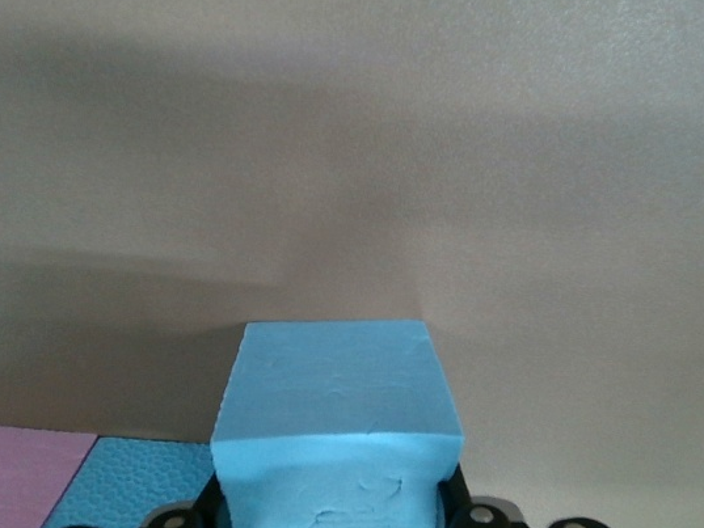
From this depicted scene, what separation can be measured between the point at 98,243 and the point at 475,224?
11.8 cm

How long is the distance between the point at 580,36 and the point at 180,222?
0.127 meters

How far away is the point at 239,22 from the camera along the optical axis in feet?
0.450

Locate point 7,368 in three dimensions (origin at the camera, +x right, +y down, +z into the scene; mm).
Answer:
(-122, 37, 182)

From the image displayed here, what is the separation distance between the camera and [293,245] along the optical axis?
162mm

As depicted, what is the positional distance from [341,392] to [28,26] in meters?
0.127

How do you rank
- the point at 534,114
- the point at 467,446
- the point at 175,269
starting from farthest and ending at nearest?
the point at 467,446
the point at 175,269
the point at 534,114

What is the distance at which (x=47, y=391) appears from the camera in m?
0.186

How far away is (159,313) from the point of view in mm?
172

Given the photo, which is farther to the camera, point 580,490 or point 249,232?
point 580,490

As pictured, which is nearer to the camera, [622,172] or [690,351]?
[622,172]

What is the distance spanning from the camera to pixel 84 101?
0.146 meters

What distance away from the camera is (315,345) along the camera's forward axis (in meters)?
0.159

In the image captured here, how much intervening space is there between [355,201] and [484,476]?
0.125m

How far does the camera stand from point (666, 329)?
17.2 cm

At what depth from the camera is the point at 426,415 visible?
0.128 meters

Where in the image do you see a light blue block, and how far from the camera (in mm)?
(334, 412), 129 mm

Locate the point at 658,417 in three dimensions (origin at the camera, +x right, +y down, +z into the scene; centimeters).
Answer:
(11.8, 5.9, 18.7)
